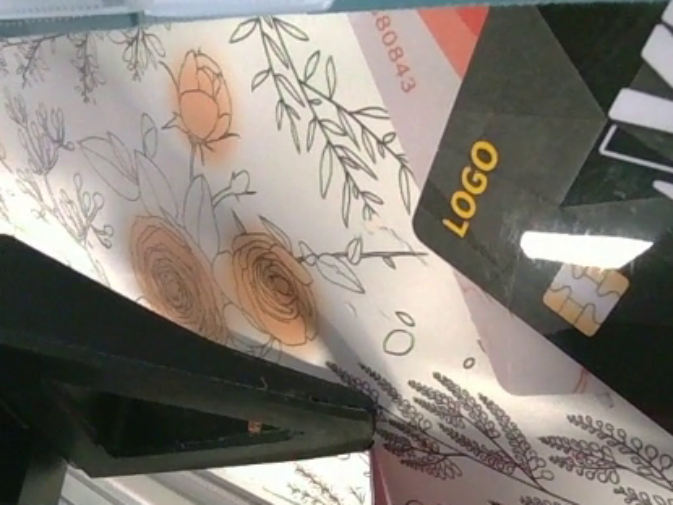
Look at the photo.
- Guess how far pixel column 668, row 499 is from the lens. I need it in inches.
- 3.8 in
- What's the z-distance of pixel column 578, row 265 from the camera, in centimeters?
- 8.9 cm
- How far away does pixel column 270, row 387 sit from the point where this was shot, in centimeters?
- 12.5 cm
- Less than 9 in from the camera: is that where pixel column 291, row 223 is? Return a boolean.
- true
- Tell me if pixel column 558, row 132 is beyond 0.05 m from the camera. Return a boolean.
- true
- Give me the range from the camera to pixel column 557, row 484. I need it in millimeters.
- 111 mm
